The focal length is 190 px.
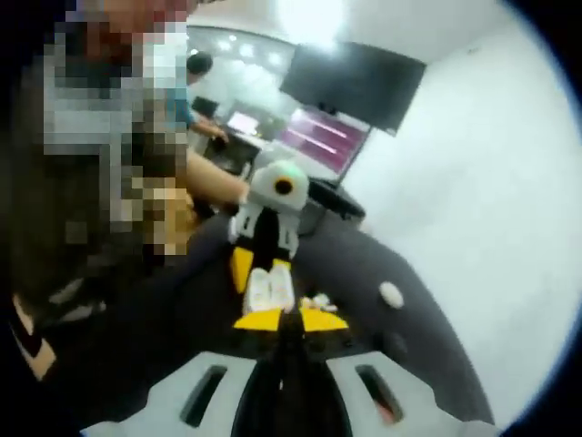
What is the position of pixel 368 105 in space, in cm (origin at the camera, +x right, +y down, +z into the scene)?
(28.9, -42.8, 58.9)

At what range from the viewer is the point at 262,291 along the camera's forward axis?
167 millimetres

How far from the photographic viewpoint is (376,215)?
48.85 inches

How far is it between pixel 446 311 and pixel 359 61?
0.988 metres

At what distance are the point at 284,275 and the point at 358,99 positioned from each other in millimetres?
725

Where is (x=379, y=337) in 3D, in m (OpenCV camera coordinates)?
(0.120, 0.161, 0.208)

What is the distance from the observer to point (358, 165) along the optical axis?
202.9 centimetres

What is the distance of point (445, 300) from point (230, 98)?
2.847 meters

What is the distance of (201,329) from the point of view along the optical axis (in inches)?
5.13

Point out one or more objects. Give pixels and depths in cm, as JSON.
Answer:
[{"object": "lit wall screen", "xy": [320, 138], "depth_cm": 77.2}]

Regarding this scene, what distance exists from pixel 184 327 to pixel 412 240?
3.069ft

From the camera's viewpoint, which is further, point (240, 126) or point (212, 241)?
point (240, 126)

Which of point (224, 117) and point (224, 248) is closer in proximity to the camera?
point (224, 248)

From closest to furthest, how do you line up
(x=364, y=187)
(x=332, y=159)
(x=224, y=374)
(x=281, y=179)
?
1. (x=224, y=374)
2. (x=281, y=179)
3. (x=332, y=159)
4. (x=364, y=187)

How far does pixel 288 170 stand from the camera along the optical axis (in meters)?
0.235

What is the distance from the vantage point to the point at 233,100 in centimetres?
212.8

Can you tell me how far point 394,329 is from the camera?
25.2cm

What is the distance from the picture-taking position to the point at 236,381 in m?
0.043
